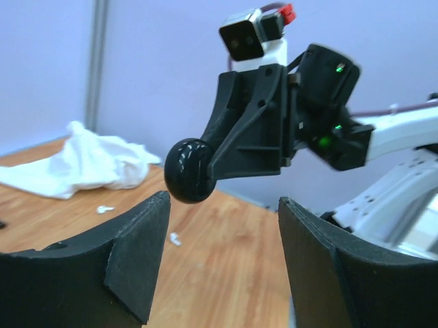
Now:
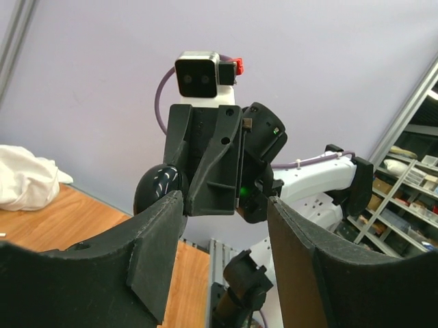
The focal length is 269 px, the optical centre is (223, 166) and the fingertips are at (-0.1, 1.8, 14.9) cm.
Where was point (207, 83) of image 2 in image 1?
[251, 43]
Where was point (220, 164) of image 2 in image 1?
[261, 126]
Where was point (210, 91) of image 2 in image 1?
[257, 51]
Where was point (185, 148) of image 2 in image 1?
[231, 115]
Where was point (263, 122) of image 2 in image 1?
[322, 64]
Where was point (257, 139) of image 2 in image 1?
[321, 84]
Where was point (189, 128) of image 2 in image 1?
[235, 94]
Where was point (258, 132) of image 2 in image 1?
[319, 77]
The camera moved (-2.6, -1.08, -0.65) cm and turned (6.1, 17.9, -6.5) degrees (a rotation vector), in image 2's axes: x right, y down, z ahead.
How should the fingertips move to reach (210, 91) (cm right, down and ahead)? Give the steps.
Match in image 1: (257, 51)
Lens distortion: small
Without the rotation = (257, 51) rotated by (-6.1, -17.9, 6.5) degrees = (184, 83)
Disparity in x = 184 − 210 = -26 px
Pixels from centre = 184 − 223 = -39 px
Depth = (focal length × move right − pixels from centre × move ahead) ÷ disparity = (269 × (-2.6) − (-39) × (-0.65)) ÷ (-26) = (-699.4 − 25.35) ÷ (-26) = -724.75 ÷ (-26) = 27.9 cm
Right of the camera = (x − centre x) × depth ÷ focal length = (210 − 223) × 27.9 ÷ 269 = -1.3 cm
Down from the camera = (y − centre y) × depth ÷ focal length = (91 − 166) × 27.9 ÷ 269 = -7.8 cm
Offset = (right, down, depth) − fingertips = (-1.3, -7.8, 27.9) − (-0.1, 1.8, 14.9) = (-1.2, -9.6, 13.0) cm
Between the fingers? no
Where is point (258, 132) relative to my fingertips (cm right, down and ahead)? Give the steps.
Match in image 1: (319, 77)
Lens distortion: small
Without the rotation = (319, 77) rotated by (-6.1, -17.9, 6.5) degrees = (237, 118)
Disparity in x = 237 − 258 = -21 px
Pixels from centre = 237 − 223 = 14 px
Depth = (focal length × move right − pixels from centre × move ahead) ÷ disparity = (269 × (-2.6) − 14 × (-0.65)) ÷ (-21) = (-699.4 − (-9.1)) ÷ (-21) = -690.3 ÷ (-21) = 32.9 cm
Right of the camera = (x − centre x) × depth ÷ focal length = (258 − 223) × 32.9 ÷ 269 = 4.3 cm
Down from the camera = (y − centre y) × depth ÷ focal length = (132 − 166) × 32.9 ÷ 269 = -4.2 cm
Offset = (right, down, depth) − fingertips = (4.3, -4.2, 32.9) − (-0.1, 1.8, 14.9) = (4.4, -6.0, 18.0) cm
Between the fingers? no
